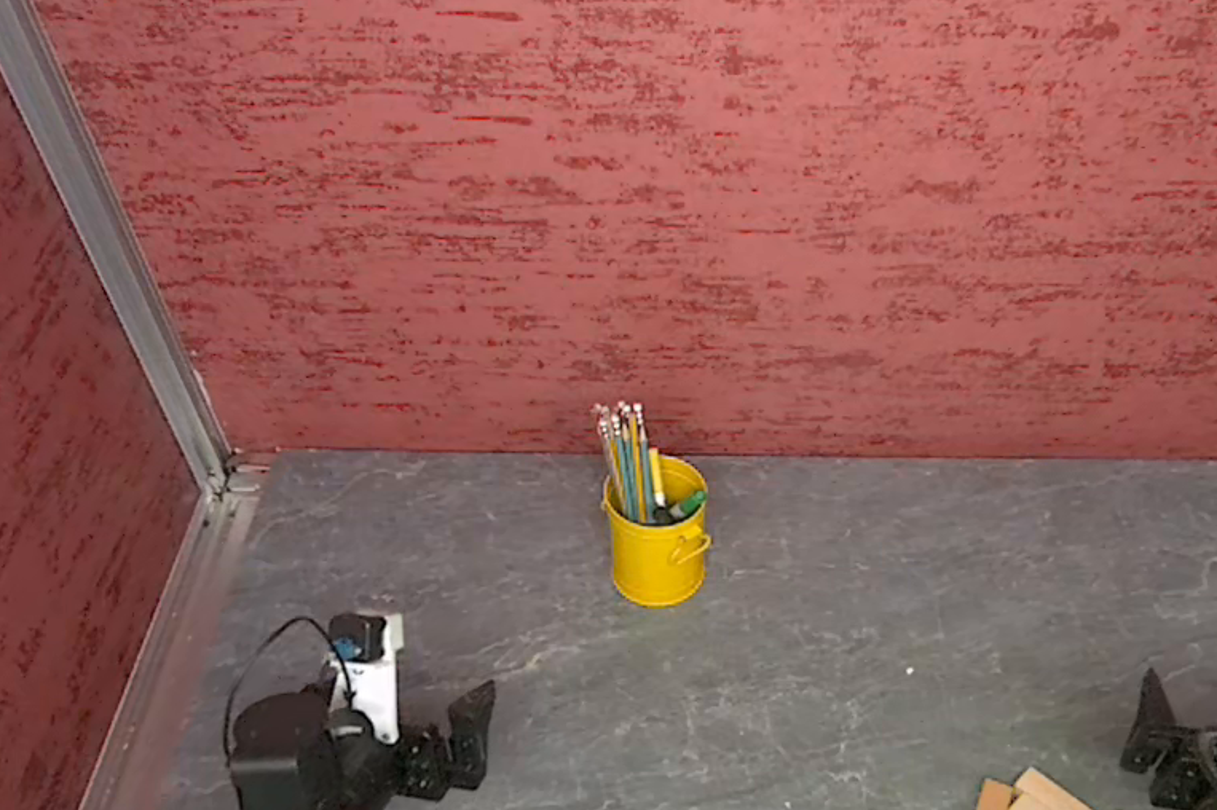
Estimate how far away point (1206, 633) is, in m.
1.100
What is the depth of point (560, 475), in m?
1.233
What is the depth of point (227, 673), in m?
1.068
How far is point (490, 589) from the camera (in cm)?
113.2
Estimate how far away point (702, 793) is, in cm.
99.0
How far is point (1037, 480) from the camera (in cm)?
123.3
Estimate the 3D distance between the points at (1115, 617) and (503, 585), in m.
0.598
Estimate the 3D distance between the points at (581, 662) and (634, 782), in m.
0.137
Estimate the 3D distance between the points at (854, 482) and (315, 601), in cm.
56.1
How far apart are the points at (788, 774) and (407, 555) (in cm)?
44.6
